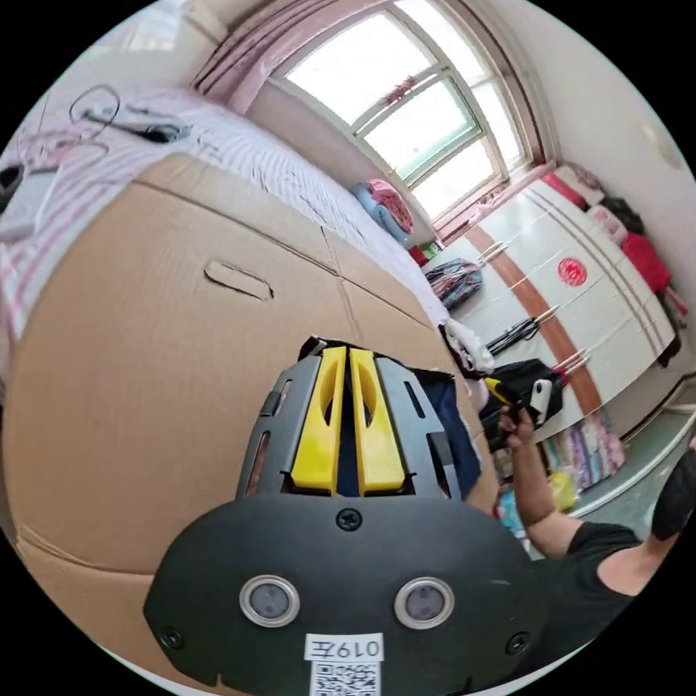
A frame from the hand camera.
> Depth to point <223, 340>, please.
around 272 mm
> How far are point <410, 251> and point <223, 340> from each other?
around 4074 mm
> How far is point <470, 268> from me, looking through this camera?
around 2841 mm
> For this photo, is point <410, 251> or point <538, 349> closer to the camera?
point <538, 349>
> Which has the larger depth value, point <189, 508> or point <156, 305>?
point <156, 305>
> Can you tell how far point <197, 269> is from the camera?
around 290 mm
